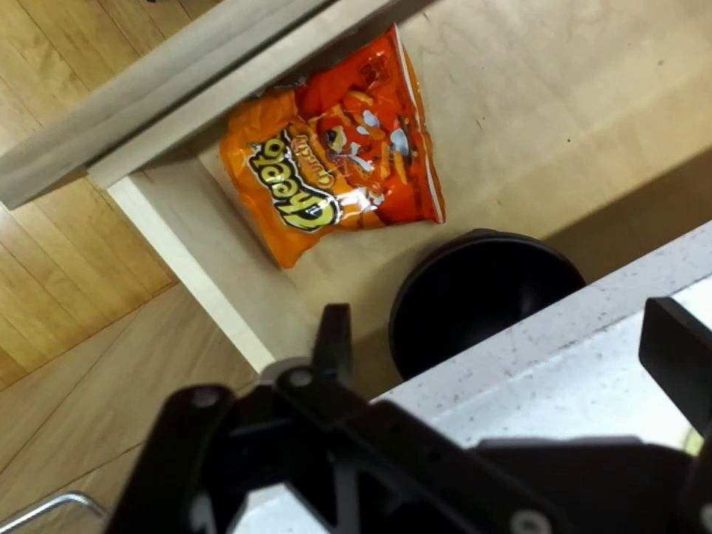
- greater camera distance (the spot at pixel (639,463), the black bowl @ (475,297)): The black bowl @ (475,297).
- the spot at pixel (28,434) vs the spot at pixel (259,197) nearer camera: The spot at pixel (259,197).
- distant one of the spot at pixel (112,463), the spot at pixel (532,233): The spot at pixel (112,463).
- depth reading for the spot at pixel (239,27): 0.219m.
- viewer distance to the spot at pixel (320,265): 0.368m.
